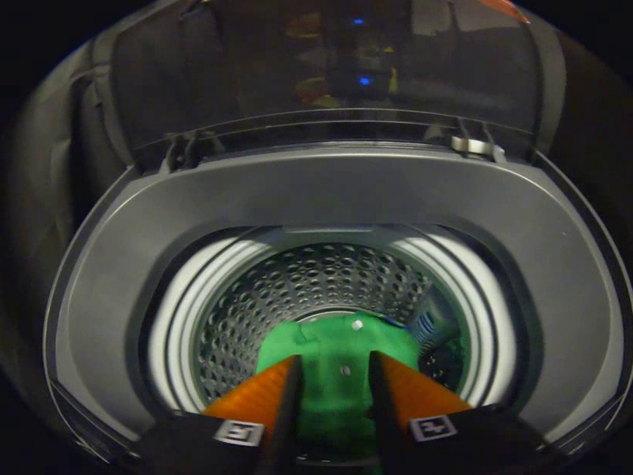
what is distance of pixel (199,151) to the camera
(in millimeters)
197 millimeters.

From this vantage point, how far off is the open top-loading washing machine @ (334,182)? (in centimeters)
That's 18.3 centimeters.

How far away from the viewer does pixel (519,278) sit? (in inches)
About 6.3 inches from the camera.

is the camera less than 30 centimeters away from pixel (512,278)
Yes

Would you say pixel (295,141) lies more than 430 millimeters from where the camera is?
No

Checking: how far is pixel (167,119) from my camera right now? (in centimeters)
It's 17.3 centimeters away.

